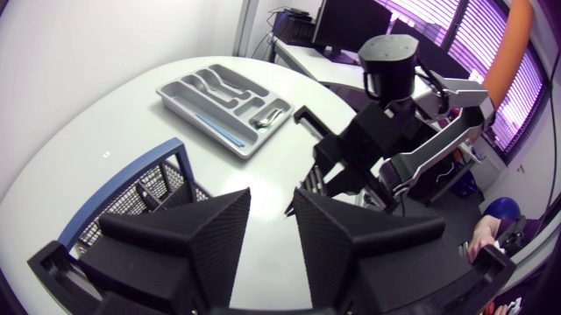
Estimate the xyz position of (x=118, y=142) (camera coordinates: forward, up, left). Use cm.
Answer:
(41.4, 0.2, 40.8)

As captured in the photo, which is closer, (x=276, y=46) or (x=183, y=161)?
(x=183, y=161)

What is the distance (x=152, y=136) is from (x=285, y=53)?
1.07 meters

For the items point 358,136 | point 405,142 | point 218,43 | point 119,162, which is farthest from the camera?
point 405,142

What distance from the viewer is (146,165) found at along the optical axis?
0.17m

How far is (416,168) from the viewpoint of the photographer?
330 millimetres

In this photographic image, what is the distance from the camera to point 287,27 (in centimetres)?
116.7

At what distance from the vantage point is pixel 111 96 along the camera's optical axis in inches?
20.47

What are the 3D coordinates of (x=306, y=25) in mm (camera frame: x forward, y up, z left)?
(1181, 804, -234)

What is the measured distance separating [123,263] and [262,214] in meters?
0.38

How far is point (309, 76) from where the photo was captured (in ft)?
3.28

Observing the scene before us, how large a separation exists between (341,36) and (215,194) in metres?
1.23

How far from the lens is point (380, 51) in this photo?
0.16 metres

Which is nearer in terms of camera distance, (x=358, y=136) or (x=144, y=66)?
(x=358, y=136)

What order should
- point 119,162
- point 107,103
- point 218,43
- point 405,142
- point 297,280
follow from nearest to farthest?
point 297,280 < point 119,162 < point 107,103 < point 218,43 < point 405,142

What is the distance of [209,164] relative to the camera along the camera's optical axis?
0.45 m

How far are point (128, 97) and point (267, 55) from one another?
1222 millimetres

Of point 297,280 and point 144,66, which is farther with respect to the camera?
point 144,66

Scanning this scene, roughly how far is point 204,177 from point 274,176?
165 millimetres

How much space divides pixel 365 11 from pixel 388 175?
4.017 ft

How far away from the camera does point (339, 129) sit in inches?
26.49

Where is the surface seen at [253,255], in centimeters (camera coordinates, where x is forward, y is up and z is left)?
(32.9, -21.0, 3.5)

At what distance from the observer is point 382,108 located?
0.643 feet
